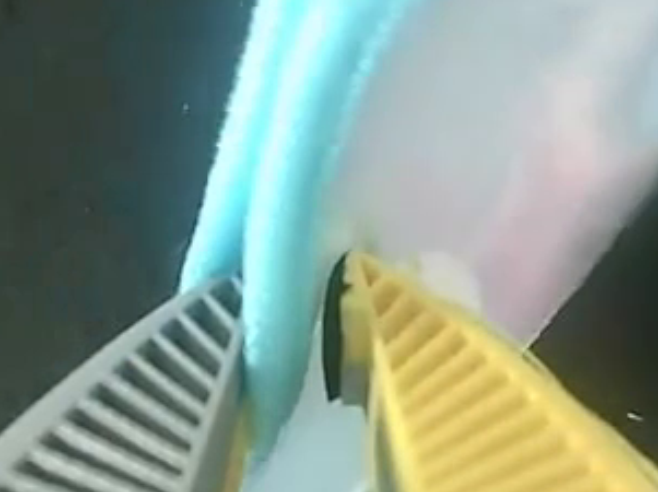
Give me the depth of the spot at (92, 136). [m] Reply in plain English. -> Along the camera's viewing axis, the spot at (92, 136) is 0.365 metres out.
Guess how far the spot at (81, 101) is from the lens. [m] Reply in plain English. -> The camera sees the spot at (81, 101) at a depth of 0.370 metres.
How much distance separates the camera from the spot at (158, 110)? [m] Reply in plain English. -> Along the camera's viewing axis, the spot at (158, 110) is 0.353 metres out.
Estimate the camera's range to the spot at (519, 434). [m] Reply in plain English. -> The spot at (519, 434) has a depth from the camera of 0.097 metres.
